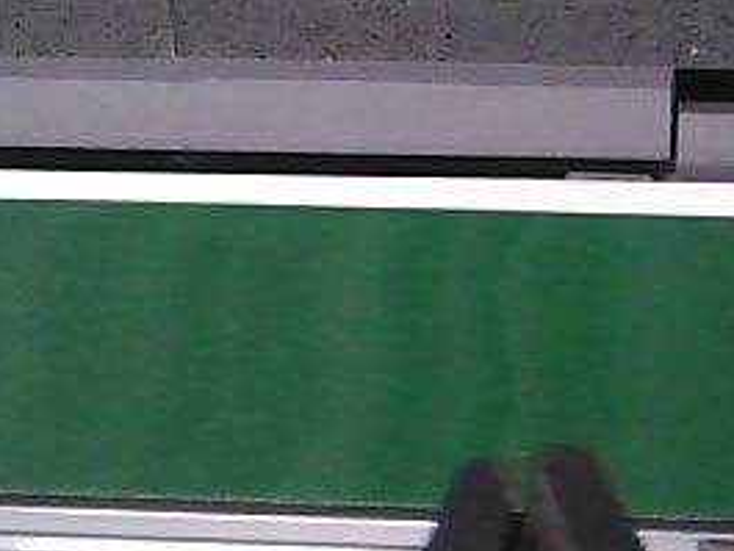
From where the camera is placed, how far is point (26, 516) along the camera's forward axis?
322mm

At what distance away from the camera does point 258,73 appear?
24.46 inches

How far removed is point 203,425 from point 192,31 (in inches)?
12.00

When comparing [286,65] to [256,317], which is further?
[286,65]

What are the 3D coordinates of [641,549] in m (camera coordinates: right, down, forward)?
(0.019, 0.019, 0.095)

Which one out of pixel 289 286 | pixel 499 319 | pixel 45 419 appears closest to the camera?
pixel 45 419

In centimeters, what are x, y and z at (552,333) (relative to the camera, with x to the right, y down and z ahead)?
(5.0, 1.6, 36.8)

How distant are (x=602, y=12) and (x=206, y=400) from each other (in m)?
0.296

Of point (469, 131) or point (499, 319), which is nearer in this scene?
point (499, 319)

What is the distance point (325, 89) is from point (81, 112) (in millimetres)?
116

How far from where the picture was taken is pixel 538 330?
370mm

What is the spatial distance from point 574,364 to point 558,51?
10.20 inches

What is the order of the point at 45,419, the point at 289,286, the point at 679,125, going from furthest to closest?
1. the point at 679,125
2. the point at 289,286
3. the point at 45,419

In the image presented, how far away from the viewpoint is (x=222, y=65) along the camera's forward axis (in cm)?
62.2

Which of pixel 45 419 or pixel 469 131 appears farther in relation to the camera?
pixel 469 131

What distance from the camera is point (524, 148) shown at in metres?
0.620

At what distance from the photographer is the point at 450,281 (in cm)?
39.8

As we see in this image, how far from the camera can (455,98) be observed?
612 millimetres

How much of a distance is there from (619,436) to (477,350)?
5.2 cm

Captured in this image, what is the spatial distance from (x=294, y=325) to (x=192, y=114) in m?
0.279

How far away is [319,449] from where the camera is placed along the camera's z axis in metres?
0.329

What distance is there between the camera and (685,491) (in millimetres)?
304

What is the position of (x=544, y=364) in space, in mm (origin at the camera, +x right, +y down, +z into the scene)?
(46, 23, 355)
